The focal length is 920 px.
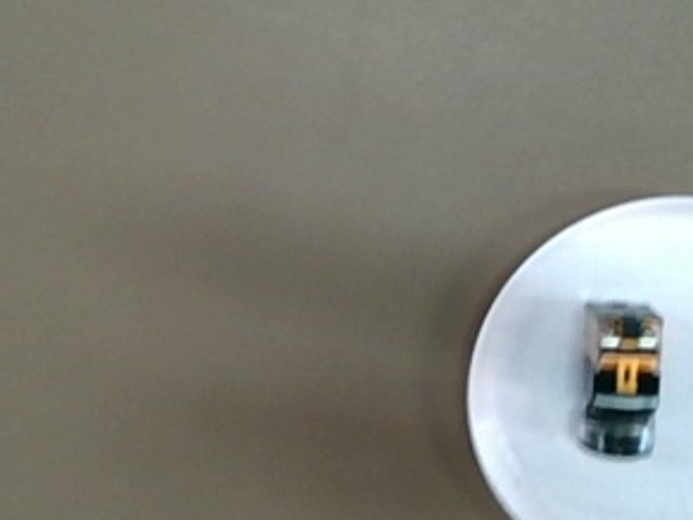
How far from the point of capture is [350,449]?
0.46 meters

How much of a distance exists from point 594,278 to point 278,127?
167mm

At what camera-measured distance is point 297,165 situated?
0.44 m

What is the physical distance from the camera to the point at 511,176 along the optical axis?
435 mm

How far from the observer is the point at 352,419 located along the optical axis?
46.1cm

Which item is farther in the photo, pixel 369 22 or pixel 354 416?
pixel 354 416

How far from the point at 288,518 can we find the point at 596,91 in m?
0.26

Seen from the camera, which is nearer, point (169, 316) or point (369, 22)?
point (369, 22)

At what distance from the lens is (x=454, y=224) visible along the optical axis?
441 mm

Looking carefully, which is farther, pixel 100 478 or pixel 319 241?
pixel 100 478

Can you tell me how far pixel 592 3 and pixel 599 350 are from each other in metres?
0.16

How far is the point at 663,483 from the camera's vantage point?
450 mm

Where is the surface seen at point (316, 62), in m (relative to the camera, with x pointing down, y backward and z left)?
(-0.093, -0.433, 0.014)

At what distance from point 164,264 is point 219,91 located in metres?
0.09

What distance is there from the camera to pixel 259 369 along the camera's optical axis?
460 mm

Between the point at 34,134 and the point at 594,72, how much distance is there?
0.886 feet

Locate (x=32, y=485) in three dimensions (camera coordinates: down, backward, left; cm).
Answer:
(11.8, -48.0, 16.5)

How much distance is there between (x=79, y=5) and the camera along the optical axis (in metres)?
0.44

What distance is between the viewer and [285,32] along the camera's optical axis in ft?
1.42

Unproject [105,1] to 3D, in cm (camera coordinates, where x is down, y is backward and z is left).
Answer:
(-12.3, -43.6, 11.5)

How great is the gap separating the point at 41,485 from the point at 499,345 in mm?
249
